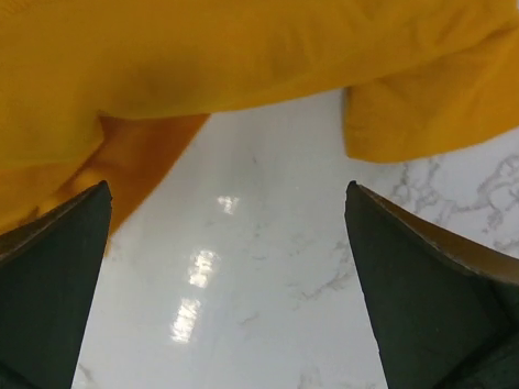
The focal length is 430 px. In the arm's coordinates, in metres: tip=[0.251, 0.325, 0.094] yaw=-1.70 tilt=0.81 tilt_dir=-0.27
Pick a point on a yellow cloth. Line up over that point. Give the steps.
Yellow cloth: at (74, 13)
Going straight down, the gripper lands at: (206, 164)
Error right in the image ≈ -0.056 m
Error up in the image ≈ 0.067 m
Image right, in the arm's axes = (cos(yaw), sin(yaw)) = (cos(-1.70), sin(-1.70)) = (-0.129, -0.992)
Image up, in the arm's axes = (-sin(yaw), cos(yaw)) = (0.992, -0.129)
Move = error right × image right + error up × image up = -0.056 × (-0.129, -0.992) + 0.067 × (0.992, -0.129) = (0.074, 0.047) m
Target = tip + move = (0.251, 0.325) + (0.074, 0.047) = (0.325, 0.372) m
Length of the move = √(0.074² + 0.047²) = 0.088 m
Already lined up (within 0.02 m)? 0.088 ≥ 0.02, so no
